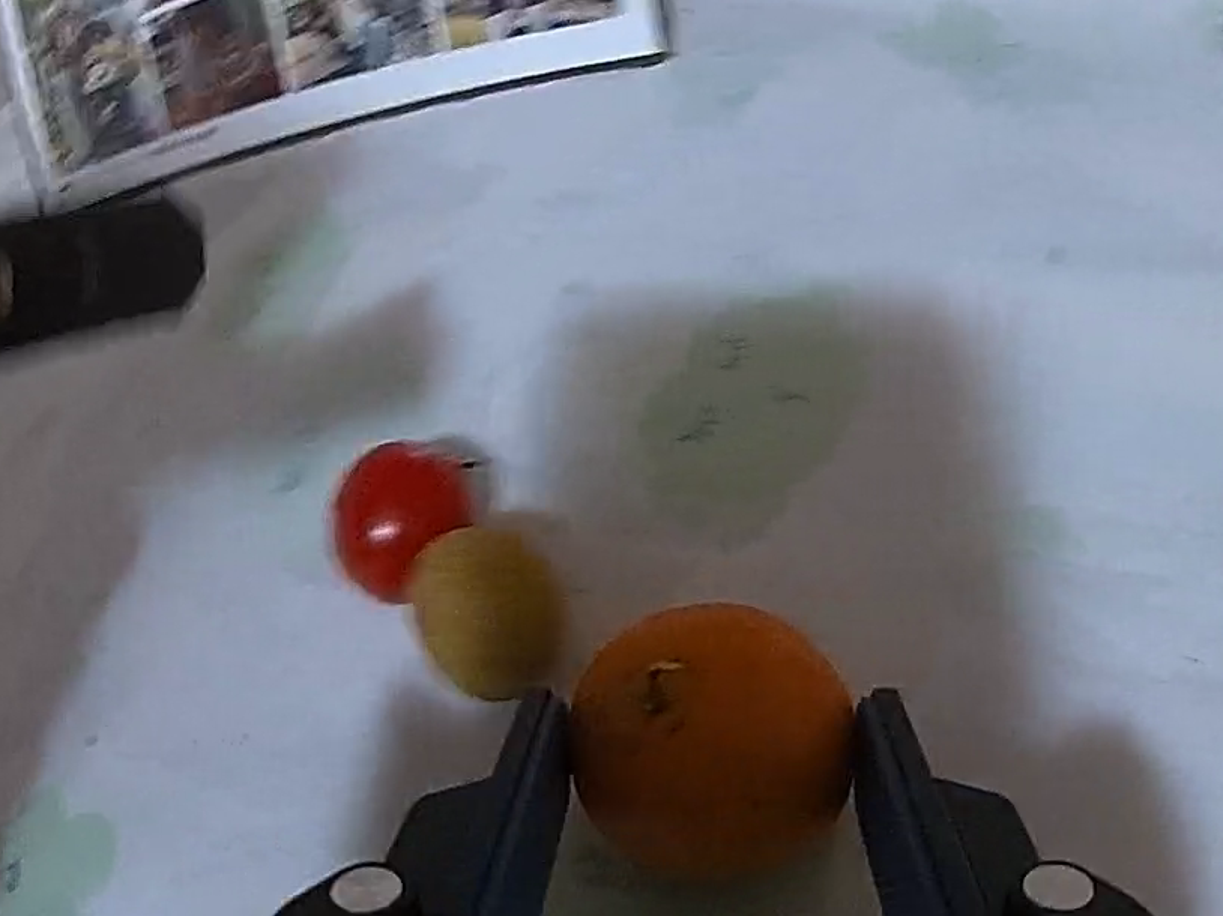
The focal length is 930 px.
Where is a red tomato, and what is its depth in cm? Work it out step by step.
Position in the image: (400, 517)
Edges: (344, 574), (450, 451)
Span in pixels = √((450 - 344)² + (574 - 451)²) = 162 px
Actual span ≈ 2.9 cm
Distance from the camera = focal length · actual span / span in pixels = 930 · 2.9 / 162 = 16.6 cm
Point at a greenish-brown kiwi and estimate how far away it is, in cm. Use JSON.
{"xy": [486, 614], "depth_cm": 13.7}
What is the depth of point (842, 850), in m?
0.124
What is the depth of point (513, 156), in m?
0.275
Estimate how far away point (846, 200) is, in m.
0.230
